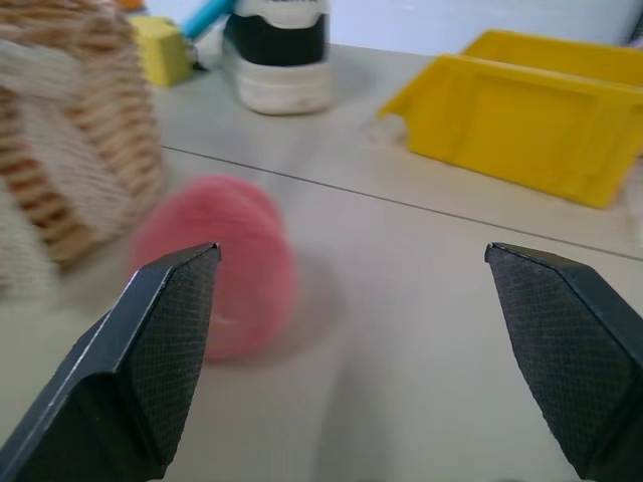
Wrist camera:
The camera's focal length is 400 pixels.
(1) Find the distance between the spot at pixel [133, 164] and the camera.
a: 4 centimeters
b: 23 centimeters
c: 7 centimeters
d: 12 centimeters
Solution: b
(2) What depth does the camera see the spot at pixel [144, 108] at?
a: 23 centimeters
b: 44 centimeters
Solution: a
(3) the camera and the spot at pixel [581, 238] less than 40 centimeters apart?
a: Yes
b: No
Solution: a
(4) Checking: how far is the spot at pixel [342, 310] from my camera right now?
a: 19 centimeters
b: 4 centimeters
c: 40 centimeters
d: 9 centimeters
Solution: a
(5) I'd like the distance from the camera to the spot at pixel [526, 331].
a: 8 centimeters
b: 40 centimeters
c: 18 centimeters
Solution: a
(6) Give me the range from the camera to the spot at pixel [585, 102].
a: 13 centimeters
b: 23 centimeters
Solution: b
